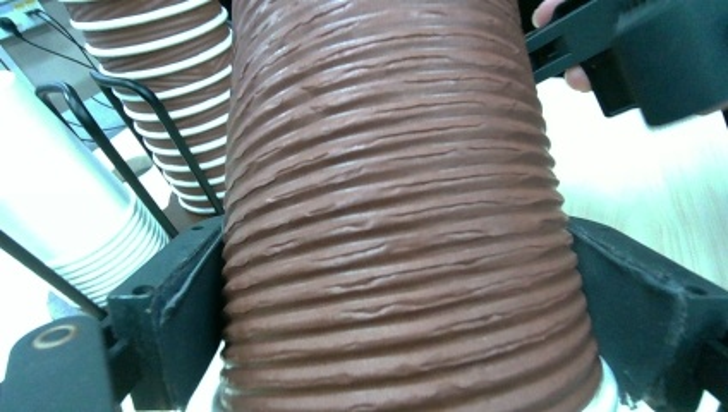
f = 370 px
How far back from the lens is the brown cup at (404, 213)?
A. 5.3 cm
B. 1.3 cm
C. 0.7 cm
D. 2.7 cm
A. 5.3 cm
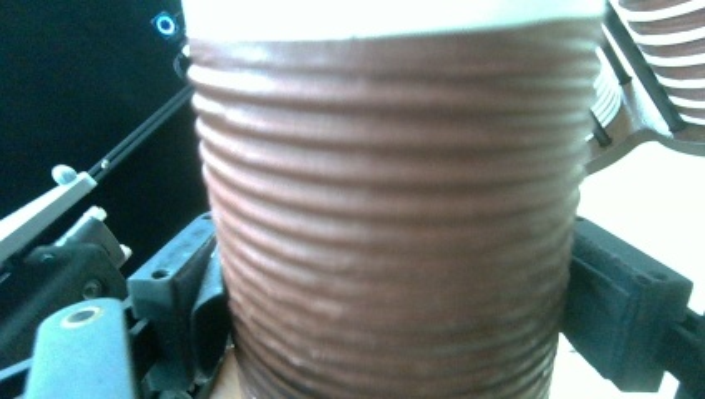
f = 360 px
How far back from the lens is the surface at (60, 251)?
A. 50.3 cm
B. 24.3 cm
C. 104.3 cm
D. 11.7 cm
D. 11.7 cm
